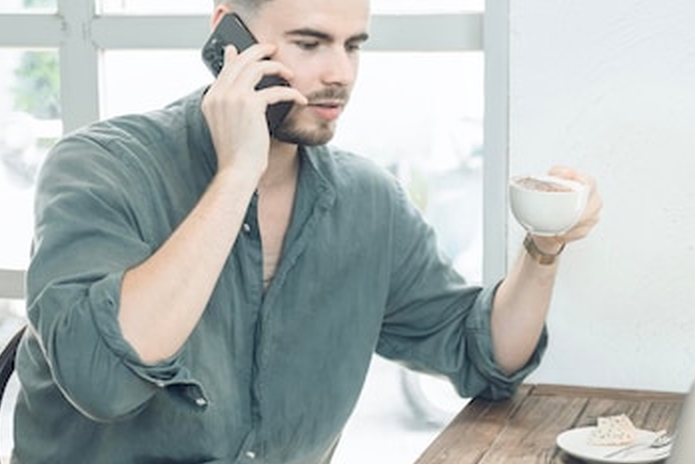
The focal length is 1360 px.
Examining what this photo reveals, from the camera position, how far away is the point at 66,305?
1.42 metres

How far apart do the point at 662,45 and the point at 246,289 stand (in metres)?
0.67

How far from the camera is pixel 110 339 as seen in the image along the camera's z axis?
4.64 feet

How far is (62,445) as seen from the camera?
5.40 ft

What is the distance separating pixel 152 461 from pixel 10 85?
34.2 inches

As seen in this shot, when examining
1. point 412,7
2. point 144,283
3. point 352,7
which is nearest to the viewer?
point 144,283

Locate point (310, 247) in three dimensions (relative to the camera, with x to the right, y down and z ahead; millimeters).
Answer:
(-47, 19, 1762)

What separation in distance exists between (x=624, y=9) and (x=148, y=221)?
725 millimetres

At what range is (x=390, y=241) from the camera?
1.83 meters

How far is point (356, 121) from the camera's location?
211 centimetres

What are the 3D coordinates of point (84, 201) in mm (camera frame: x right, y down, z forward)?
(-291, -34, 1527)

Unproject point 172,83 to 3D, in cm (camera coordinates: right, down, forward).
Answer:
(-28, -24, 217)

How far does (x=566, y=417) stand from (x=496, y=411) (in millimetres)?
92

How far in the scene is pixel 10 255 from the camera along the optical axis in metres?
2.30

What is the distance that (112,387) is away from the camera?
4.67ft

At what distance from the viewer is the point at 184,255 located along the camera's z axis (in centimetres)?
148

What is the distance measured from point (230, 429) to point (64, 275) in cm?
33

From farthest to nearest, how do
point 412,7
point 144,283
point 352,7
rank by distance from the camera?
point 412,7 > point 352,7 > point 144,283

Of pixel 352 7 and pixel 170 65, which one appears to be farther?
pixel 170 65

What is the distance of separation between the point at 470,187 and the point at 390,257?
289mm

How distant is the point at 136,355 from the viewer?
143 centimetres

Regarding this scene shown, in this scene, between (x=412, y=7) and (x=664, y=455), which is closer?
(x=664, y=455)

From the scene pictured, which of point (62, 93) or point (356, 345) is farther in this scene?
point (62, 93)
